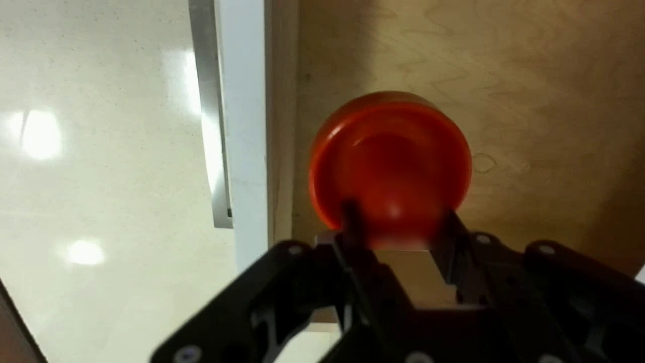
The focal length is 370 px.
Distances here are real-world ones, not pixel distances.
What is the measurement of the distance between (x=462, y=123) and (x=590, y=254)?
0.235 metres

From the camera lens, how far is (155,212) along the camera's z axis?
1.170 feet

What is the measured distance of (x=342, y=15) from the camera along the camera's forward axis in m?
0.262

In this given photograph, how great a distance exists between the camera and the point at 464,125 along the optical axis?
31.3cm

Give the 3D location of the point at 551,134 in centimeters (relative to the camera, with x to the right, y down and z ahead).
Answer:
(19.6, -4.2, 32.0)

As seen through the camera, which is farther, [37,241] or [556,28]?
[37,241]

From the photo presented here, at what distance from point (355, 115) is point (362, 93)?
135 millimetres

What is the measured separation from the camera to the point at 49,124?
30.3 cm

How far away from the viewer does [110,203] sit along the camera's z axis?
34.9 cm

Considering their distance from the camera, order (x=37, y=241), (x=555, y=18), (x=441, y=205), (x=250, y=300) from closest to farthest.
(x=250, y=300) → (x=441, y=205) → (x=555, y=18) → (x=37, y=241)

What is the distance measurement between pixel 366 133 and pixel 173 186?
233 mm

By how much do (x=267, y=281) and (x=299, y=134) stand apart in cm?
22.0

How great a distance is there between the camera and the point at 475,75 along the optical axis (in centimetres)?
29.0

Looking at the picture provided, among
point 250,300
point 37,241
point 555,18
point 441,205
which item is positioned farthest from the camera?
point 37,241

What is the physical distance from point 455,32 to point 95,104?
11.13 inches

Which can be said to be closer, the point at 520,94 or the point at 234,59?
the point at 234,59

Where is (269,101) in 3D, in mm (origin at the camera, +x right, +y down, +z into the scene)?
(-26, -39, 173)

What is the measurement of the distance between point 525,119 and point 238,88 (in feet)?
0.830

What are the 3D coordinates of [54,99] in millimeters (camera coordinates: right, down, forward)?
(-213, -66, 291)

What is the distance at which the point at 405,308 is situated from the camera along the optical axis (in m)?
0.086

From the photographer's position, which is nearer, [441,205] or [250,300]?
[250,300]

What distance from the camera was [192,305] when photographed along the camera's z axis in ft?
1.427

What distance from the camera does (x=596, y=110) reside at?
308 mm
